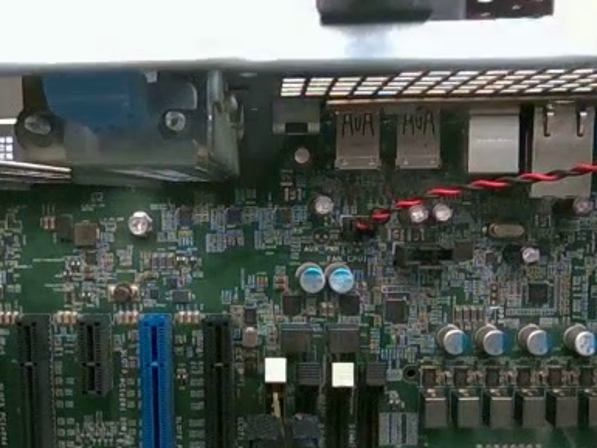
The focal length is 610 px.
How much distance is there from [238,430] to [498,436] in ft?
0.286

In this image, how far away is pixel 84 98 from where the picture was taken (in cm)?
7.7

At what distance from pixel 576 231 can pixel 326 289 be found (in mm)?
83

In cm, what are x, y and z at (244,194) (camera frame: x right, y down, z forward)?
(-1.8, -1.0, 20.0)

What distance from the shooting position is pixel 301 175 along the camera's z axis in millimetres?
200

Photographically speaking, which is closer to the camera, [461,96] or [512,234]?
[461,96]

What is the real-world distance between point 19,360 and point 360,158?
12.8 cm

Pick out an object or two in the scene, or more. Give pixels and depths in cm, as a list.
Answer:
- green motherboard (216,267): 20.1 cm

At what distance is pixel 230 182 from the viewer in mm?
200

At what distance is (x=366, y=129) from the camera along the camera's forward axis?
7.30 inches

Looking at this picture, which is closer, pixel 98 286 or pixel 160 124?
pixel 160 124

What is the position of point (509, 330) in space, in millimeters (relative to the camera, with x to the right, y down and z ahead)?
(69, 35, 206)

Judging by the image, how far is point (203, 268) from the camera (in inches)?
7.89

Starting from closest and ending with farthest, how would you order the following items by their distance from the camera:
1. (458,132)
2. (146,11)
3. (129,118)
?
(146,11) < (129,118) < (458,132)

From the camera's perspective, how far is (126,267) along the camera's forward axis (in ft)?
0.653

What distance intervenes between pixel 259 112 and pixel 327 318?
0.071 meters

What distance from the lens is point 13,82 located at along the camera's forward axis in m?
0.090

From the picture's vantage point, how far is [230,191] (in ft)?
0.656
